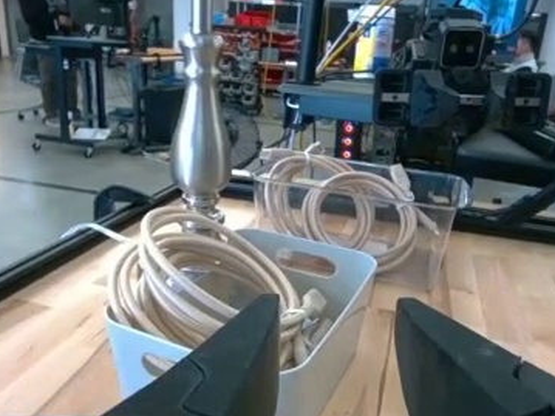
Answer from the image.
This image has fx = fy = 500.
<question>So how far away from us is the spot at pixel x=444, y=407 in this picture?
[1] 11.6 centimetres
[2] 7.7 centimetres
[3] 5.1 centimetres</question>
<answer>2</answer>
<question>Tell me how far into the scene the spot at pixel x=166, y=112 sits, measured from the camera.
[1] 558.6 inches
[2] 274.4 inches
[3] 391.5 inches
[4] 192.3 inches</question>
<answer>4</answer>
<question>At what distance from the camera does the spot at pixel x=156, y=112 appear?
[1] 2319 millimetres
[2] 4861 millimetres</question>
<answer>2</answer>
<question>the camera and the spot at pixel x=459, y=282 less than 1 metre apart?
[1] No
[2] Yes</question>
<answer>2</answer>
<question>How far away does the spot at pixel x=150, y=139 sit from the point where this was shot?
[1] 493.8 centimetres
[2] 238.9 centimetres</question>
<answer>1</answer>
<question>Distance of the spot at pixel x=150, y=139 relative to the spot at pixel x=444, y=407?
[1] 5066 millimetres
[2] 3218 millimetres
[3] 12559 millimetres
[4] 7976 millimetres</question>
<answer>1</answer>
